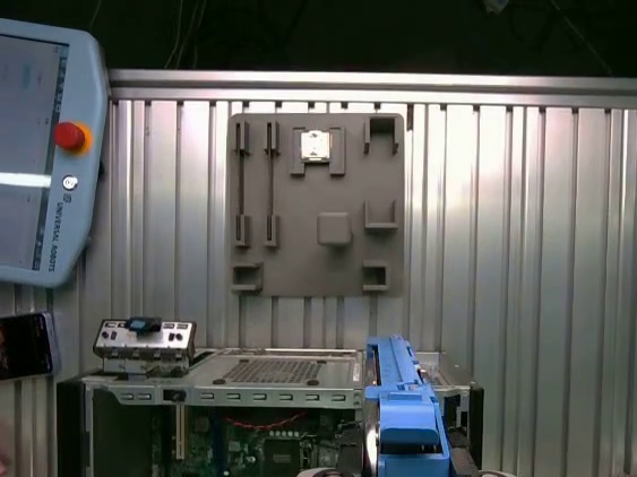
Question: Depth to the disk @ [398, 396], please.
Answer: about 157mm

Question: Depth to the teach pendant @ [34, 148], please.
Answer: about 509mm

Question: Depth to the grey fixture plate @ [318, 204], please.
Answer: about 533mm

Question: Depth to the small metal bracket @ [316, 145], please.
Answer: about 520mm

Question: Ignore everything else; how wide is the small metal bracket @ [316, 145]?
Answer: about 34mm

